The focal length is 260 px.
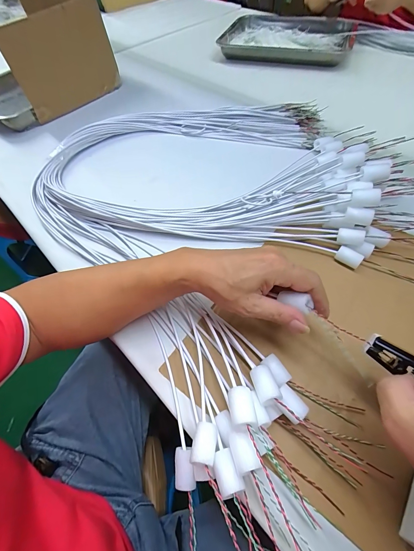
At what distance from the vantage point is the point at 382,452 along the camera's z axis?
0.831 ft

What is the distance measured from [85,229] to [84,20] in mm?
518

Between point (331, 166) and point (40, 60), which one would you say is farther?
point (40, 60)

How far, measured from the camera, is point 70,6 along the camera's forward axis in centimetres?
56.5

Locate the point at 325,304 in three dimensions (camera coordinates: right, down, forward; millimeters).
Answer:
(121, 29, 267)

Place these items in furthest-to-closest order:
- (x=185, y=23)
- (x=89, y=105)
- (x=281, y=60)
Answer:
(x=185, y=23), (x=281, y=60), (x=89, y=105)

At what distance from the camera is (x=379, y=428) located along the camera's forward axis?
0.868 ft

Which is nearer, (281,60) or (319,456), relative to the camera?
(319,456)

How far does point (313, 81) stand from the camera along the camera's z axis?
2.805 feet

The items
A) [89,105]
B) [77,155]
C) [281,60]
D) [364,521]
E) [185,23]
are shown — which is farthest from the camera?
[185,23]

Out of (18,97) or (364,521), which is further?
(18,97)

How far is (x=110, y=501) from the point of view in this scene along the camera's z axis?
37.2cm

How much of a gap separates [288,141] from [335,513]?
0.593m

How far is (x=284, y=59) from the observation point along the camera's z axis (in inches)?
30.61

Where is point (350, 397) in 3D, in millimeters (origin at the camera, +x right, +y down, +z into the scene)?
(155, 133, 285)

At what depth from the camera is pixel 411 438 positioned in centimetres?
15.2

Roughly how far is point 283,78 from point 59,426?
1.057 meters

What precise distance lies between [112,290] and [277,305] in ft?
0.575

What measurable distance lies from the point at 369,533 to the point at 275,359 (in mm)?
158

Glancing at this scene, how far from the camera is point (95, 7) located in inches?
23.11

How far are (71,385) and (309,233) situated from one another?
459mm

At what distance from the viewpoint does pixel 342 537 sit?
226 millimetres

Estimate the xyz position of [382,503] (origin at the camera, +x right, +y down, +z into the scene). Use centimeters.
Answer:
(15.6, 20.2, 23.3)
